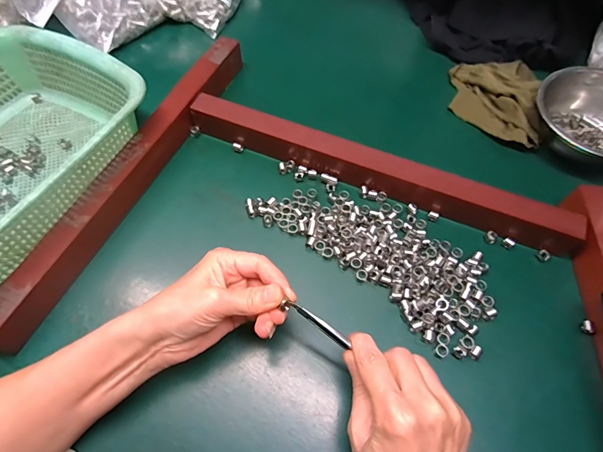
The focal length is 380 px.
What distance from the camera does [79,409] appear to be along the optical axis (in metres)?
0.264

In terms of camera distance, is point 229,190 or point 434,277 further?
point 229,190

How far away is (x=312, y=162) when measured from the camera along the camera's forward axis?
0.408 metres

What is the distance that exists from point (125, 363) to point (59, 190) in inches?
6.62

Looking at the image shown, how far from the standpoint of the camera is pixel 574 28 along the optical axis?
48.3cm

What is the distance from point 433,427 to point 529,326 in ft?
0.546

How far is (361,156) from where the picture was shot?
38.7 cm

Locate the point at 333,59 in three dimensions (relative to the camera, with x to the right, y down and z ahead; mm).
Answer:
(47, -239, 548)

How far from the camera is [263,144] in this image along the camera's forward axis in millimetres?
424

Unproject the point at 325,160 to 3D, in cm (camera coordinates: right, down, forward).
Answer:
(2.5, -7.0, 40.6)

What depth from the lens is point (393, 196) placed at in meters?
0.389

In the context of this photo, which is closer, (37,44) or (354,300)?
(354,300)

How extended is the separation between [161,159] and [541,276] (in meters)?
0.396

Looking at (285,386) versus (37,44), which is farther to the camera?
(37,44)

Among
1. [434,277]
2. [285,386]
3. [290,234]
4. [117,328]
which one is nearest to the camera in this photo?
[117,328]

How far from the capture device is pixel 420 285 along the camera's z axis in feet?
1.087

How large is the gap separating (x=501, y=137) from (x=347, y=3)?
1.050 feet

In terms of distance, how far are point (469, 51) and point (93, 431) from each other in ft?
1.969

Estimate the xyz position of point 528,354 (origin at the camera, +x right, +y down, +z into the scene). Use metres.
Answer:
(0.189, 0.107, 0.315)

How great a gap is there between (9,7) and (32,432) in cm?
53.9

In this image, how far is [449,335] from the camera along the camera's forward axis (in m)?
0.318

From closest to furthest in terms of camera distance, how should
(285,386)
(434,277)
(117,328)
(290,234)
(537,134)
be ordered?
(117,328) → (285,386) → (434,277) → (290,234) → (537,134)

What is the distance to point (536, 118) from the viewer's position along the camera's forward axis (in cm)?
41.9
